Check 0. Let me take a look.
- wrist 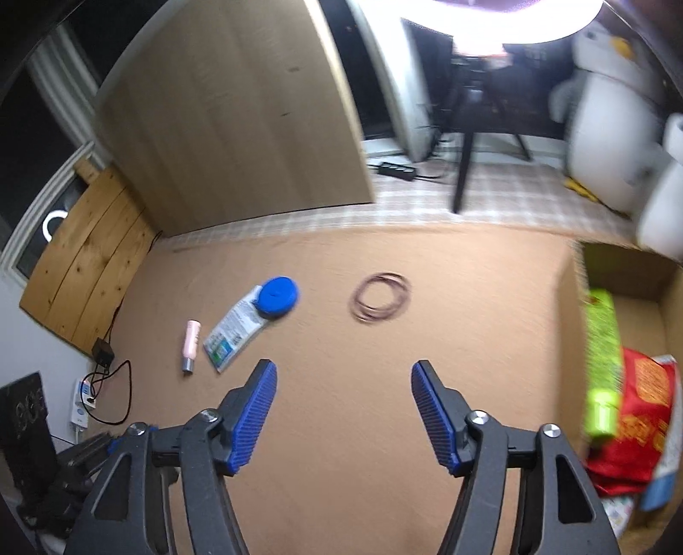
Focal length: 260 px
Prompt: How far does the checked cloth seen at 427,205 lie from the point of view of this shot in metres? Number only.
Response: 0.309

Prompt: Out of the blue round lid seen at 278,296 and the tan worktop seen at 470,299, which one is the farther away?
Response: blue round lid

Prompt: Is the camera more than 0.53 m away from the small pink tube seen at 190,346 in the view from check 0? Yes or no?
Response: No.

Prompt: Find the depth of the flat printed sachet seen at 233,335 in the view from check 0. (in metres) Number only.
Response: 0.292

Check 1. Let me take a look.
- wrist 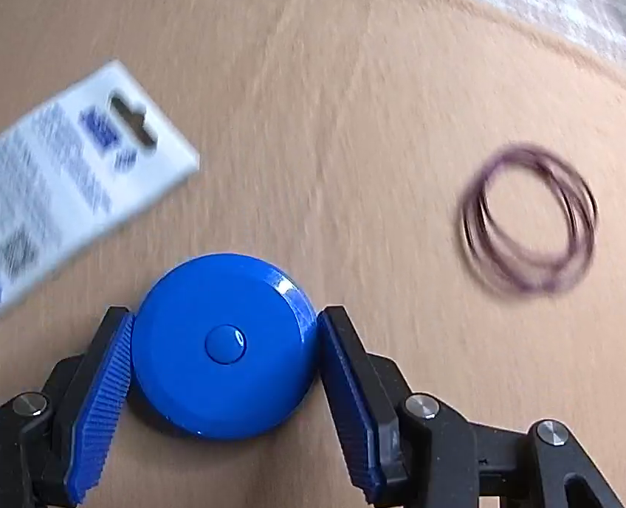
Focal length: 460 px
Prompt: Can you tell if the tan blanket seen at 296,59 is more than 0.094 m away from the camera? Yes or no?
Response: Yes.

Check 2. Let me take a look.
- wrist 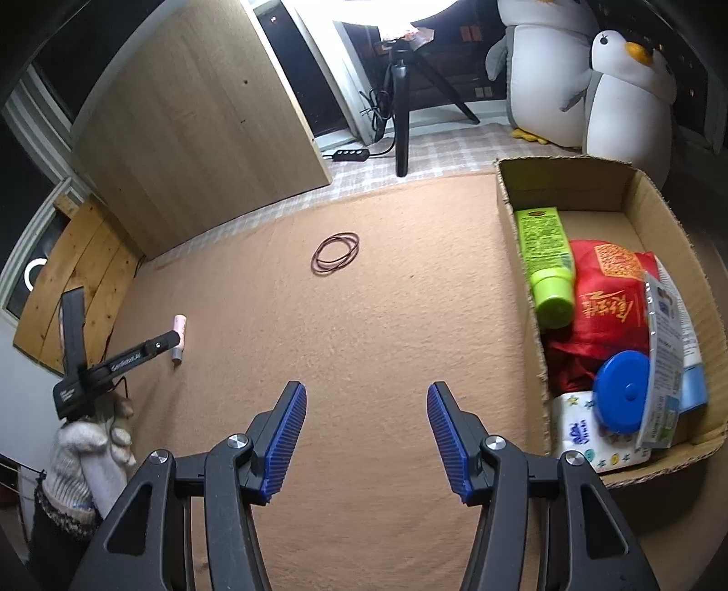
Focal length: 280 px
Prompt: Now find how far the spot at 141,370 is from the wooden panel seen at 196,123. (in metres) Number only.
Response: 0.415

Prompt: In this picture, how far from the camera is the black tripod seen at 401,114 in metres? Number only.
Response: 0.289

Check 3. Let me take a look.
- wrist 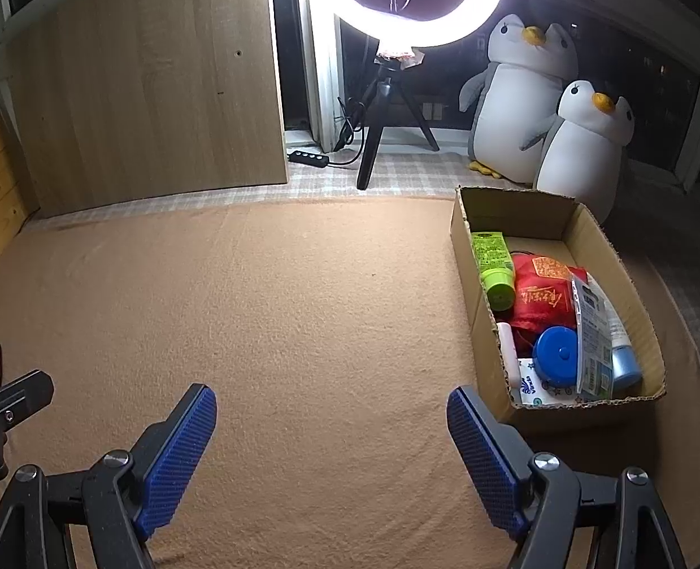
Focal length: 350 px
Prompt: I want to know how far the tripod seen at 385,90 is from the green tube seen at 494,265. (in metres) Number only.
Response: 0.295

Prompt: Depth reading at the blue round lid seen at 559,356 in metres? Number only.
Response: 0.229

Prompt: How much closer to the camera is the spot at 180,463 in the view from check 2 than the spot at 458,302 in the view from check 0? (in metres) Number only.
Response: 0.164

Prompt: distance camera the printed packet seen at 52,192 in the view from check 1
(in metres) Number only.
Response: 0.128

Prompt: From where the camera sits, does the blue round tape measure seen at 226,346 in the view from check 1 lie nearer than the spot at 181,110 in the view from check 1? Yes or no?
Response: Yes.

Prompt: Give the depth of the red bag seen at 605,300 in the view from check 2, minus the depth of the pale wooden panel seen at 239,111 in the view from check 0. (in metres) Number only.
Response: -0.153

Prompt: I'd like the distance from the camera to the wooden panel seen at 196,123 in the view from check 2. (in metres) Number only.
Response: 0.303

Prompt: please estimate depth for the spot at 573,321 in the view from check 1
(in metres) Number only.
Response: 0.141

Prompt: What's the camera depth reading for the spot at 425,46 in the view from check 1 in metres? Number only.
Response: 0.167

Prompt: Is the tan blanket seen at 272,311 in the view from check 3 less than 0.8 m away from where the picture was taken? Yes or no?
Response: Yes.

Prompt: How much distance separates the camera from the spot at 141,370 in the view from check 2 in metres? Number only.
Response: 0.358

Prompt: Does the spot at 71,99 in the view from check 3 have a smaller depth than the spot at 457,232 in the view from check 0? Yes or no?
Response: No.

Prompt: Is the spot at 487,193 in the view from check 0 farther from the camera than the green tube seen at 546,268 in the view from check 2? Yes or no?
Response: Yes.

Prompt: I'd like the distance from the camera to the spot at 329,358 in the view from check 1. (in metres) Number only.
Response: 0.107

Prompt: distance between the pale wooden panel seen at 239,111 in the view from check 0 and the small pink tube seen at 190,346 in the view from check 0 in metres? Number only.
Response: 0.328

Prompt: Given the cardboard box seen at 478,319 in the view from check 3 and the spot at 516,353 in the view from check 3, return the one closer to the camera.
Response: spot at 516,353 in the view from check 3

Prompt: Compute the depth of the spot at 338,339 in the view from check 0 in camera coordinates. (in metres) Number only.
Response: 0.253

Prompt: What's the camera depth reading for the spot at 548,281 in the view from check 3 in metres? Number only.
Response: 0.272

